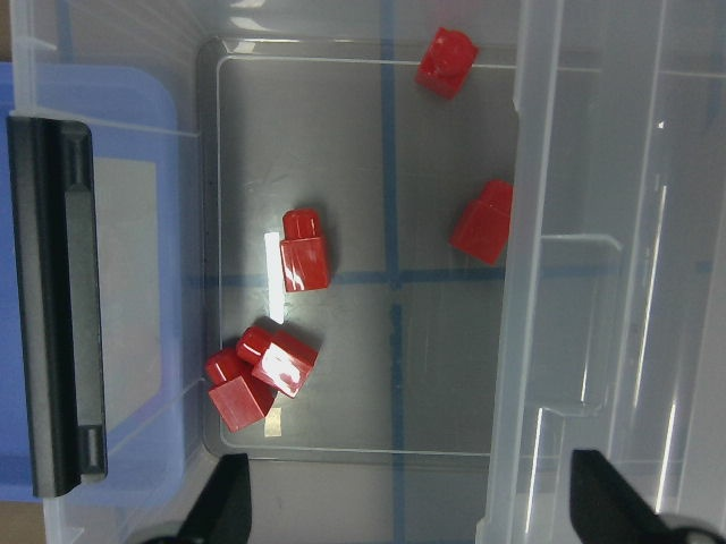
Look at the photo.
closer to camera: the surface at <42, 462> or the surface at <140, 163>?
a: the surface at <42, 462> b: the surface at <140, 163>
a
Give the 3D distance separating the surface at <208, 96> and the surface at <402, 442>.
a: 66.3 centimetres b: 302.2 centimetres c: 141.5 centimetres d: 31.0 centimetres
d
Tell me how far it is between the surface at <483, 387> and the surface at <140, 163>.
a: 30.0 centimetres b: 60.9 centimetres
a
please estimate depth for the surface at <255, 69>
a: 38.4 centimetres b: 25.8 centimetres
a
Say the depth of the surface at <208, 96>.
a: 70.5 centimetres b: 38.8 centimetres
b
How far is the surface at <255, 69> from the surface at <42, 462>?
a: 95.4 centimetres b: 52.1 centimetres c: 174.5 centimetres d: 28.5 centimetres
d
